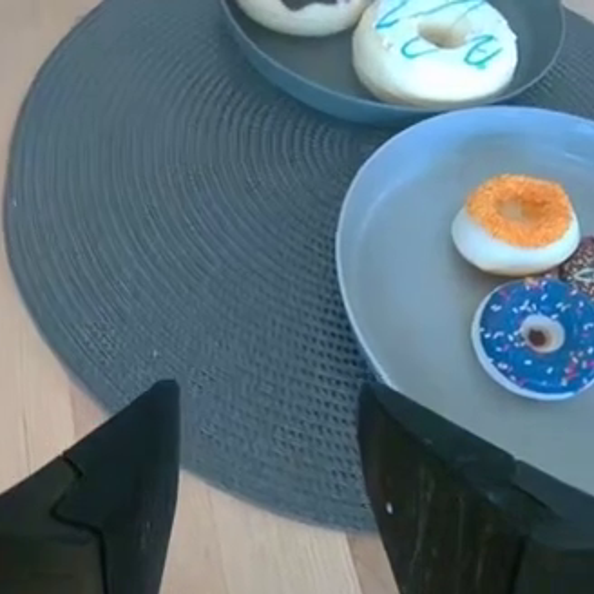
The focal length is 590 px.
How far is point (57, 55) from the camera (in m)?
0.323
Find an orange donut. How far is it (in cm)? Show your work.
Location: (520, 205)
Edge pixels: (468, 200), (571, 221)
Span in the image = √((571 − 468)² + (221 − 200)²) = 105 px
Physical span ≈ 4.1 cm
Depth = focal length × physical span ÷ span in the image = 590 × 4.1 ÷ 105 = 23.0 cm
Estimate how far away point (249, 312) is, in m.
0.251
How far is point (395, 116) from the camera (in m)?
0.286
